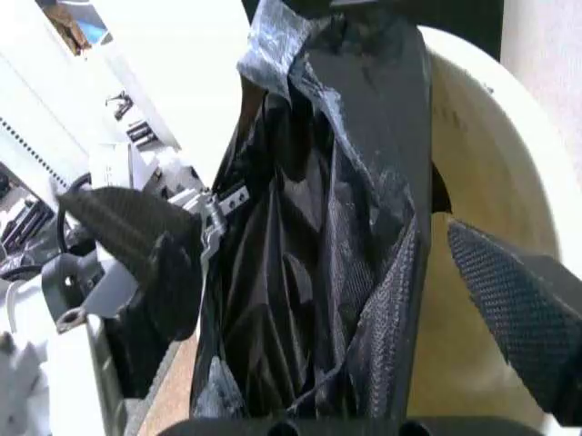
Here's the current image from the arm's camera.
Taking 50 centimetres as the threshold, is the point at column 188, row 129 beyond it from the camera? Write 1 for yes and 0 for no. 1
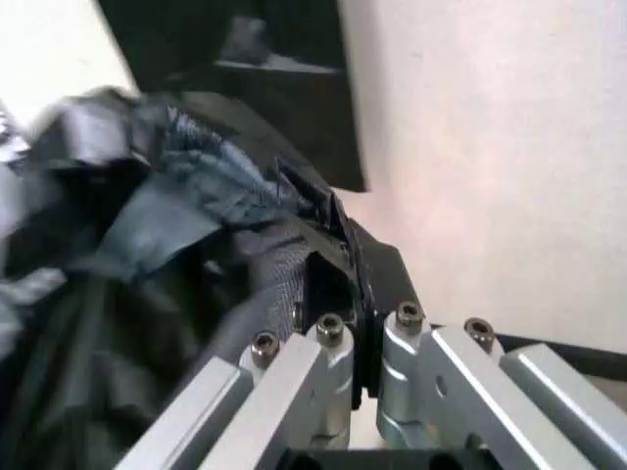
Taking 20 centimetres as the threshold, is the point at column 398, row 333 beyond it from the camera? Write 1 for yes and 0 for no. 0
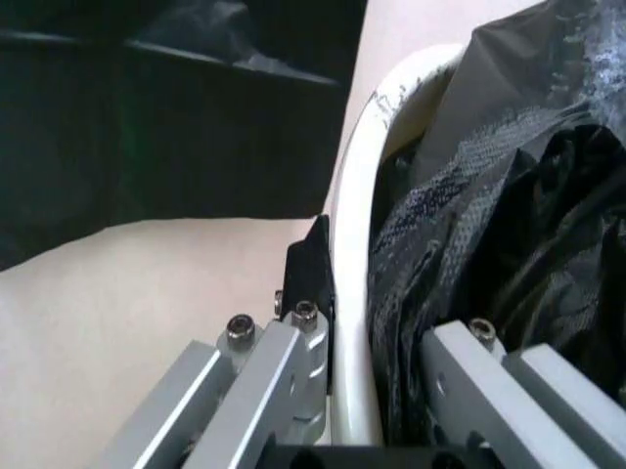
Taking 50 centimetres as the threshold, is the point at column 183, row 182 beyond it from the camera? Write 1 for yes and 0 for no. 0
